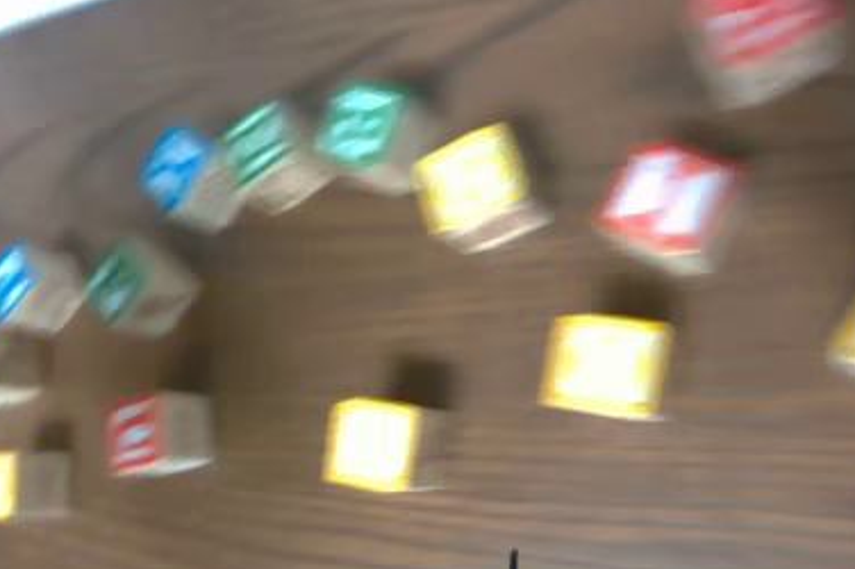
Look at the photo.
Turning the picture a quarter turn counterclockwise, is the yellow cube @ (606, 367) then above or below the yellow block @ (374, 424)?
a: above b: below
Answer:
a: above
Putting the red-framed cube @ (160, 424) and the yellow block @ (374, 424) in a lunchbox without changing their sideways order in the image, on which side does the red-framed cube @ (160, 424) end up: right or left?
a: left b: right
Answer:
a: left
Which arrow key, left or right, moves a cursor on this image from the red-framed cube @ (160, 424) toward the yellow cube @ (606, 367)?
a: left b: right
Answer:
b: right
